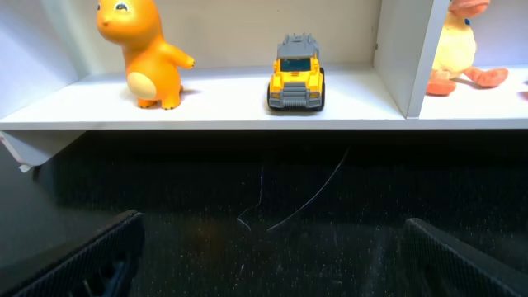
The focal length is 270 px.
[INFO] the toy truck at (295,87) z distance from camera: 28 cm.
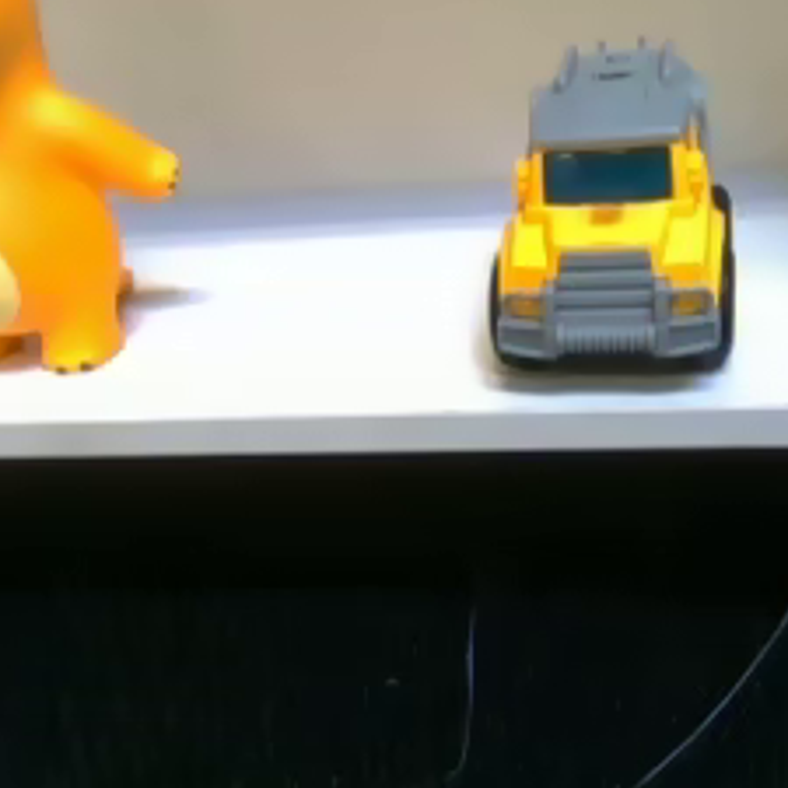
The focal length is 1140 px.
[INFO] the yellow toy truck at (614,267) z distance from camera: 28 cm.
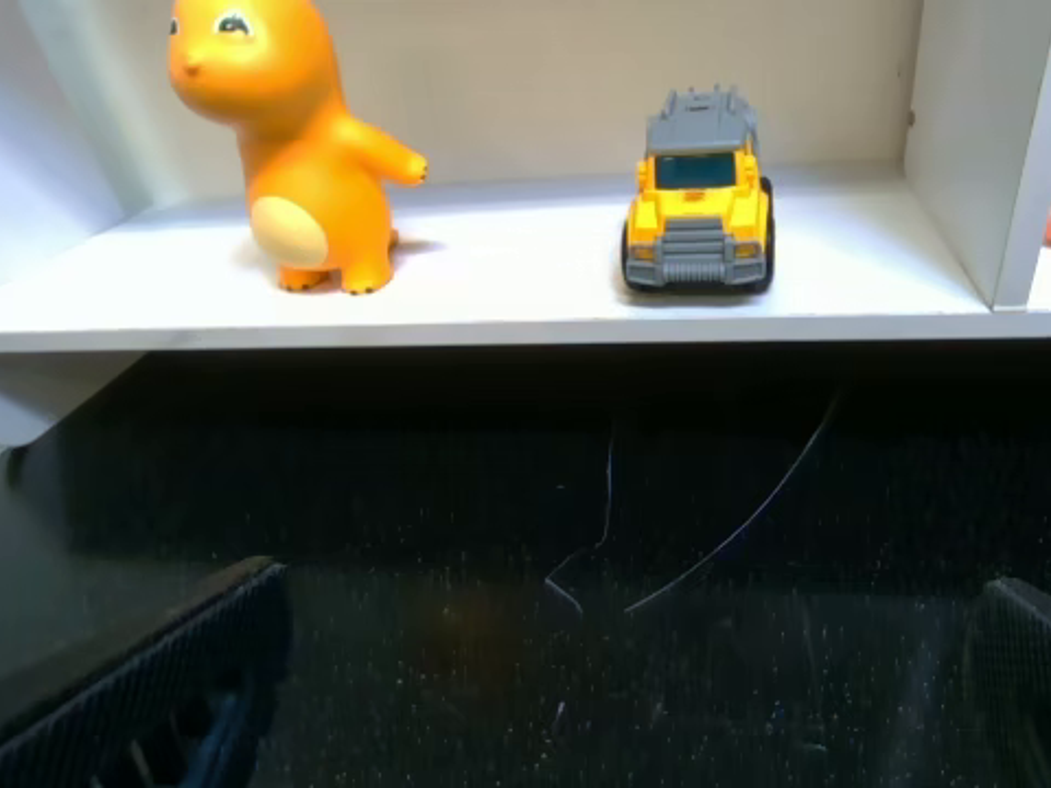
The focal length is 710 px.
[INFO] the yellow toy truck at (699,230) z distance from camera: 28 cm.
